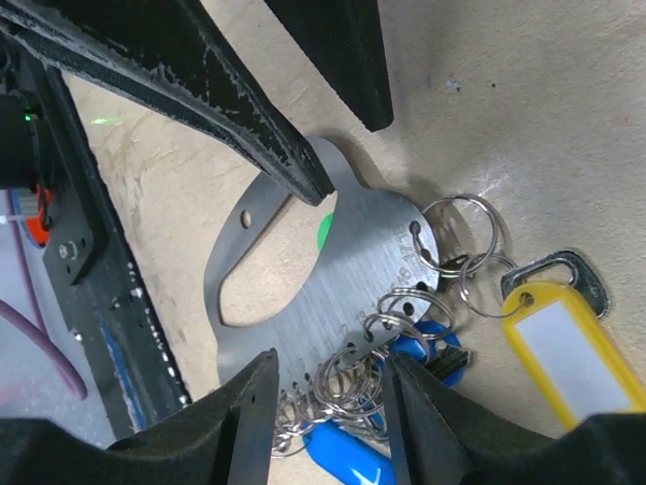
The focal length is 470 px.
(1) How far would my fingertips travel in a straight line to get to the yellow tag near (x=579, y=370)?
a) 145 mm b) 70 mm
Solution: b
